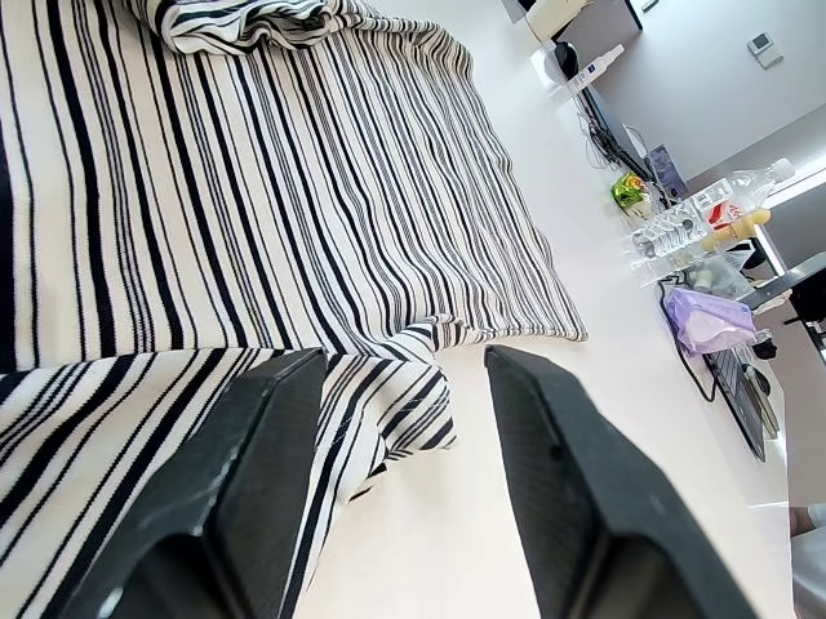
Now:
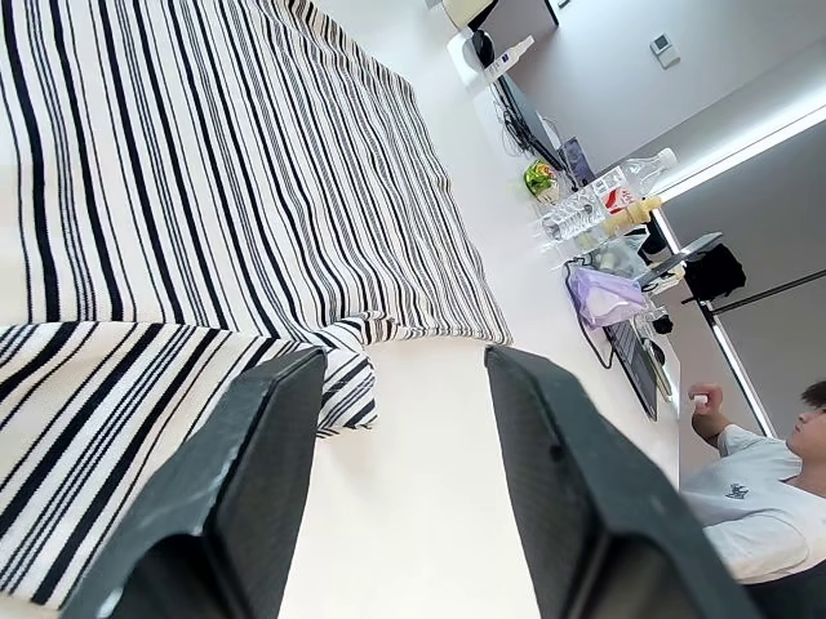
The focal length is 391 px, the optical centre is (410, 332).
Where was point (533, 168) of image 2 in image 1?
[623, 181]
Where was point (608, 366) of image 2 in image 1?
[710, 399]
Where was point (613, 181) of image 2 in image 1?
[718, 194]
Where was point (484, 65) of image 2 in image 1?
[568, 76]
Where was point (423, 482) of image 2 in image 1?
hidden
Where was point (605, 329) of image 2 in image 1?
[705, 356]
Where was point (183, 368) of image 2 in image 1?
hidden
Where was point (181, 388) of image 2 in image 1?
hidden
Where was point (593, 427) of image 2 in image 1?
on the gripper
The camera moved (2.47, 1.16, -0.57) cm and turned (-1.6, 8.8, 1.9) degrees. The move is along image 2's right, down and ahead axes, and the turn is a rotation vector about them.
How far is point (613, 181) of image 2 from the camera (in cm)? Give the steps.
In image 1: (718, 194)
Lens distortion: small
With the camera's turn undone = (718, 194) rotated by (1.6, -8.8, -1.9) degrees = (629, 187)
Parallax in x = 629 - 613 = 16 px
Pixels from centre = 629 - 410 = 219 px
Depth = (focal length * move right - pixels from centre * move ahead) / parallax = (391 * 2.47 - 219 * (-0.57)) / 16 = (965.77 - (-124.83)) / 16 = 1090.6 / 16 = 68.2 cm
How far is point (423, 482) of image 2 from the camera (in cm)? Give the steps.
In image 1: hidden, so can't triangulate
Estimated depth ~ 21.7 cm
